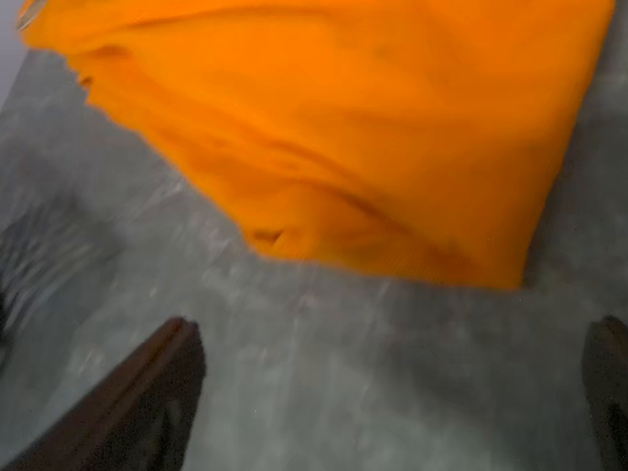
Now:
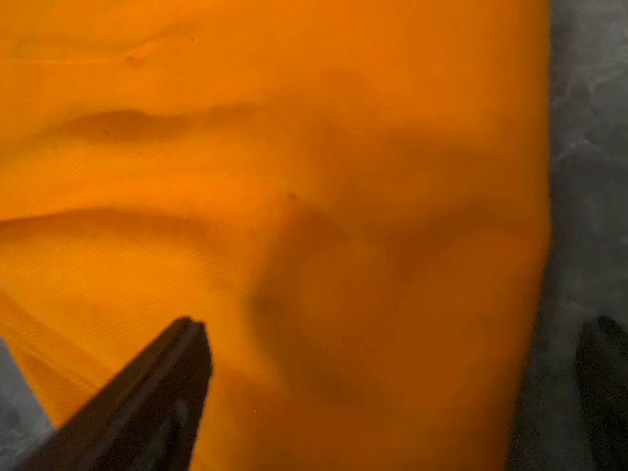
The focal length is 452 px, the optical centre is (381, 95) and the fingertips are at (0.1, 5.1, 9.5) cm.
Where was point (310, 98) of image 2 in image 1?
out of view
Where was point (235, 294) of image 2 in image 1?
[358, 55]
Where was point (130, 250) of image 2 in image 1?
[268, 31]
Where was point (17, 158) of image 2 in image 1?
out of view
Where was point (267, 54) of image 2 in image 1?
out of view
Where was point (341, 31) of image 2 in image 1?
out of view
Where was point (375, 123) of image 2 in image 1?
out of view
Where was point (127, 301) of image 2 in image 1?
[262, 70]
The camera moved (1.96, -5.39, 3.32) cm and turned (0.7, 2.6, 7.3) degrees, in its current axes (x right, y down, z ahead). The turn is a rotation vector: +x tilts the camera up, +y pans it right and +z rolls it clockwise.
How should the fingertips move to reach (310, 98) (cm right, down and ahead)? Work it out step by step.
Same point in image 1: out of view, so can't triangulate
Depth by eye: about 12.2 cm
Right of the camera = (x - centre x) * depth / focal length = (310 - 381) * 12.2 / 452 = -1.9 cm
Down from the camera = (y - centre y) * depth / focal length = (98 - 95) * 12.2 / 452 = 0.1 cm
Offset = (right, down, depth) - fingertips = (-1.9, 0.1, 12.2) - (0.1, 5.1, 9.5) = (-2.0, -5.0, 2.7) cm
If I closed now, would that point be between the fingertips? no
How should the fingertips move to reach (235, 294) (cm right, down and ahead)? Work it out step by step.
Same point in image 1: (358, 55)
Lens distortion: small
Corrected for the turn = (358, 55) rotated by (-0.7, -2.6, -7.3) degrees = (333, 65)
Shift in y = 65 - 294 = -229 px
Pixels from centre = 65 - 95 = -30 px
Depth = (focal length * move down - pixels from centre * move ahead) / shift = (452 * (-5.39) - (-30) * 3.32) / (-229) = (-2436.28 - (-99.6)) / (-229) = -2336.68 / (-229) = 10.2 cm
Right of the camera: about -3.3 cm
Down from the camera: about 4.2 cm
Offset = (right, down, depth) - fingertips = (-3.3, 4.2, 10.2) - (0.1, 5.1, 9.5) = (-3.4, -0.9, 0.7) cm
If I closed now, would that point be between the fingertips? maybe
